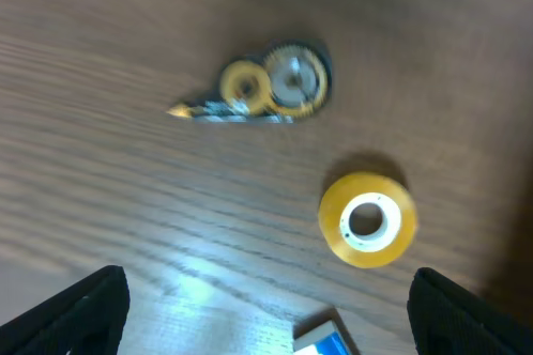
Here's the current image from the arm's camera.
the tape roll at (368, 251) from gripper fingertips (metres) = 0.13
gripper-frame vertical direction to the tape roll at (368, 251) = down
